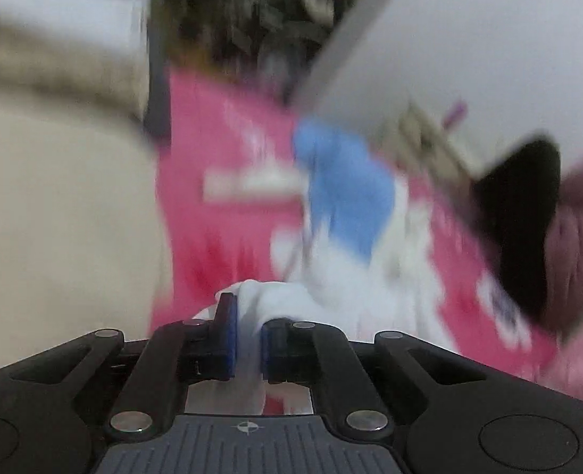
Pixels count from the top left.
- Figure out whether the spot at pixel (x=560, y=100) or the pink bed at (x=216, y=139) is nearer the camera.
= pink bed at (x=216, y=139)
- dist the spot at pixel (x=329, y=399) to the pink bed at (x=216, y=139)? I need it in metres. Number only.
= 0.64
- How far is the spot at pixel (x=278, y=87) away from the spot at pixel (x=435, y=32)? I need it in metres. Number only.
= 0.90
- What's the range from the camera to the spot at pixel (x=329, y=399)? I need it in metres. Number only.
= 0.07
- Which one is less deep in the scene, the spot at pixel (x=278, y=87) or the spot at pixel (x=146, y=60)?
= spot at pixel (x=146, y=60)
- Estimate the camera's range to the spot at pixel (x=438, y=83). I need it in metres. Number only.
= 1.90
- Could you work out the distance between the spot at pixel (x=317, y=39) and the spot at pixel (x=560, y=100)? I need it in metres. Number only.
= 1.35
